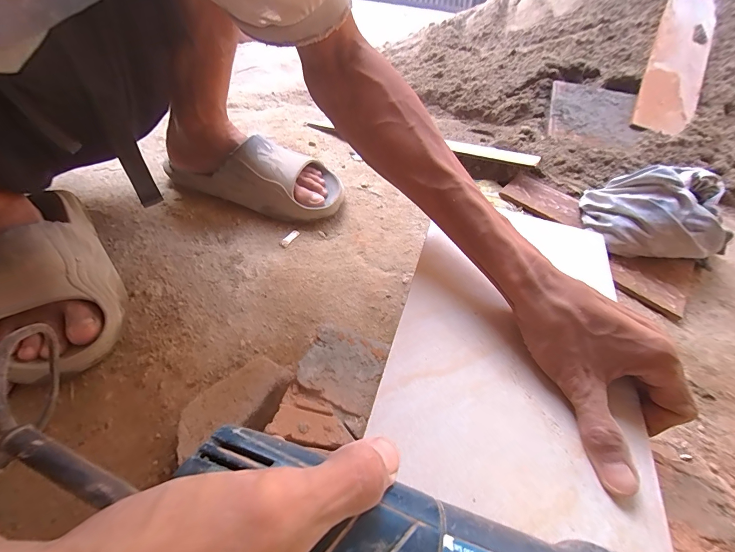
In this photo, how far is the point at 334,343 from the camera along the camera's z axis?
0.271 metres

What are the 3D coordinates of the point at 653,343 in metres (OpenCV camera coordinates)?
(0.189, 0.045, 0.218)

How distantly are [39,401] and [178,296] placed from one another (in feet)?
0.498

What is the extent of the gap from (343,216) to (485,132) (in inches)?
19.26

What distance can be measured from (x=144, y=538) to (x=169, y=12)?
435 millimetres

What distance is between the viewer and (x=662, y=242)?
1.481ft

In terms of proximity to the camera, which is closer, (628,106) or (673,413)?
(673,413)

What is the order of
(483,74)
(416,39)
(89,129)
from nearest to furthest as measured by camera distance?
(89,129)
(483,74)
(416,39)

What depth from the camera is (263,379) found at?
0.937ft

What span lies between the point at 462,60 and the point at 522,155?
0.428 metres

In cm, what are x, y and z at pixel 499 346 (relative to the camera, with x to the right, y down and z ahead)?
(10.9, 5.8, 27.0)

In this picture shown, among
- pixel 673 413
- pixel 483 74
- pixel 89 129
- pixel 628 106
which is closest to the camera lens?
pixel 673 413

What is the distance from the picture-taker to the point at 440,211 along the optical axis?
281mm

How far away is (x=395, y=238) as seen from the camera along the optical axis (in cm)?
48.7

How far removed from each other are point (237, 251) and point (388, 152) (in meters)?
0.265

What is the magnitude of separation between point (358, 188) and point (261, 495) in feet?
1.656

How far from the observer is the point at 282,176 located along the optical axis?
1.572 feet

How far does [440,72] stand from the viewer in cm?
89.9

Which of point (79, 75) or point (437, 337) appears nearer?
point (437, 337)

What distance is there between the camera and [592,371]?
231 millimetres

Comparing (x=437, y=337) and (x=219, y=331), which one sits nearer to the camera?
(x=437, y=337)

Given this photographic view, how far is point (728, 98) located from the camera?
67.9 cm

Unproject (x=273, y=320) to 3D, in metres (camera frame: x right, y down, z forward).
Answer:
(-0.109, 0.052, 0.382)
